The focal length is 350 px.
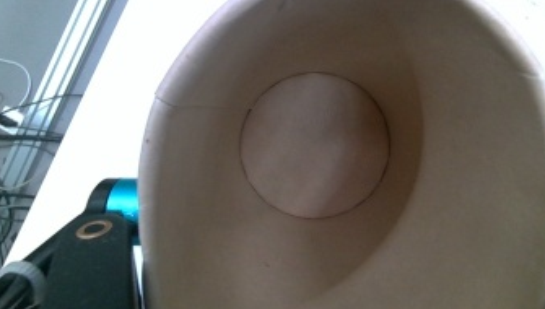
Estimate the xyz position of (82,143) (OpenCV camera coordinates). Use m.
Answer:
(-0.215, -0.012, 0.410)

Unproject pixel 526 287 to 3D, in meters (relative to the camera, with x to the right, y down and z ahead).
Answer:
(0.048, 0.025, 0.065)

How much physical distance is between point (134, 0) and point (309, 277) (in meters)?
0.381

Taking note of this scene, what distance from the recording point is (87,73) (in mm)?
1039

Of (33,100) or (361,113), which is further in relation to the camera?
(33,100)

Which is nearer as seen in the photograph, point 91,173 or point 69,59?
point 91,173

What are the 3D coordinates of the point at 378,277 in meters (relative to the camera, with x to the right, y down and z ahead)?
(0.033, 0.039, 0.111)

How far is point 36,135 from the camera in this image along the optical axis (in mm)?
1070

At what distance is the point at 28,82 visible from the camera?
3.540 ft

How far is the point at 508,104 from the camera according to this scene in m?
0.067

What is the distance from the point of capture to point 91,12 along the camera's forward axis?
39.92 inches

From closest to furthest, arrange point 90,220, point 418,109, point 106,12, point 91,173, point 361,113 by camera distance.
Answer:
1. point 90,220
2. point 418,109
3. point 361,113
4. point 91,173
5. point 106,12

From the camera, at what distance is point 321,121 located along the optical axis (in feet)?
0.544

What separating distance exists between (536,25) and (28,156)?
4.089 feet

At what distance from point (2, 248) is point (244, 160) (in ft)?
4.203

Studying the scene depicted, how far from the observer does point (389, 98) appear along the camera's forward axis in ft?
0.445

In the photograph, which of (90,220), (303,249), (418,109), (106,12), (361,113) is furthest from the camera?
(106,12)

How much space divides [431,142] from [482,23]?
51 mm

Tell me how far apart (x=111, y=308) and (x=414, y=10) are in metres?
0.074

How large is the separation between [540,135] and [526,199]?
0.045ft

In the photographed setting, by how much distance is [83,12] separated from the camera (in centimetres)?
101.6

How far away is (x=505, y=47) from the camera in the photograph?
60 mm

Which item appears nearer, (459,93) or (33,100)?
(459,93)
